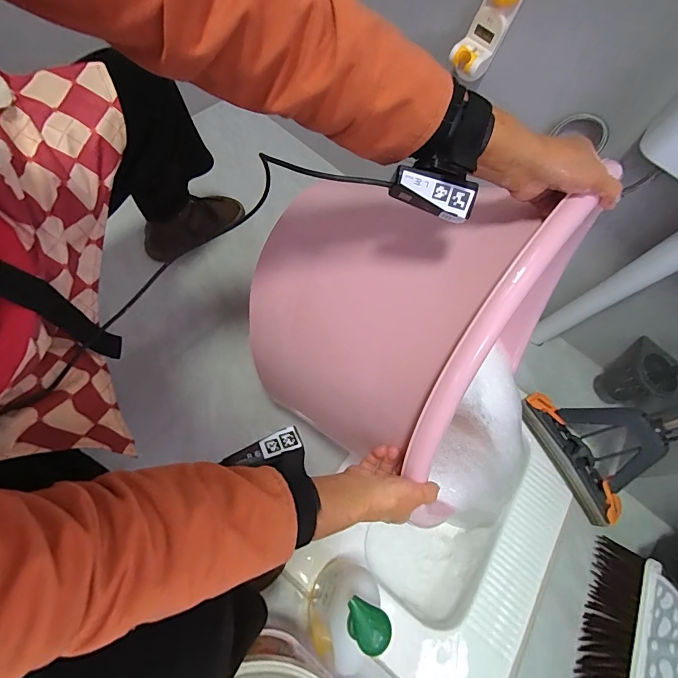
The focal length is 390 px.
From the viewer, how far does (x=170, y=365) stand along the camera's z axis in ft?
2.674

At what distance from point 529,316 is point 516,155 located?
0.429 metres

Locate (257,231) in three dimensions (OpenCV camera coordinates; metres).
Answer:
(-0.204, -0.279, 0.978)

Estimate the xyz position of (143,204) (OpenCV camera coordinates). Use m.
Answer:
(-0.368, -0.261, 0.739)

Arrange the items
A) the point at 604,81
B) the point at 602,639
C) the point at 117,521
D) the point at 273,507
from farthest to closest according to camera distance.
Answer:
1. the point at 602,639
2. the point at 604,81
3. the point at 273,507
4. the point at 117,521

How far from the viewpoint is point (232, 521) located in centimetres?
29.9

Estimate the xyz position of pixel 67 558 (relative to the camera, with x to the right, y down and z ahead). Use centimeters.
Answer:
(-14.3, 11.4, 23.0)

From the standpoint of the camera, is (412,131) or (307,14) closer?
(307,14)

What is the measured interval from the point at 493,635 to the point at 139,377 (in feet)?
2.649

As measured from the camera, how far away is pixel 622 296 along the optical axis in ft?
2.517

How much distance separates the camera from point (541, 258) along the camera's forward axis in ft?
1.099

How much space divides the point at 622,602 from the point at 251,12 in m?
1.065

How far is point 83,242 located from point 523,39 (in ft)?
2.434

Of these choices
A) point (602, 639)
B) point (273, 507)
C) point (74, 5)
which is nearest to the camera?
point (74, 5)

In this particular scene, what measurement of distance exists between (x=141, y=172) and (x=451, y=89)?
2.124 feet

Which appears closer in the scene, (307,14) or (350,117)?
(307,14)

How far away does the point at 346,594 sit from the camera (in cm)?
56.8

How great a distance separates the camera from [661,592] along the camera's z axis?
71.8 cm

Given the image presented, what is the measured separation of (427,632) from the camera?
2.443ft

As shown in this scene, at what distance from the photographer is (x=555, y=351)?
106.7 cm

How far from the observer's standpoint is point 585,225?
0.539 metres

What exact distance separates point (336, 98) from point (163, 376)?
0.676 metres

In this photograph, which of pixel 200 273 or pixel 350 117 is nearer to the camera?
pixel 350 117
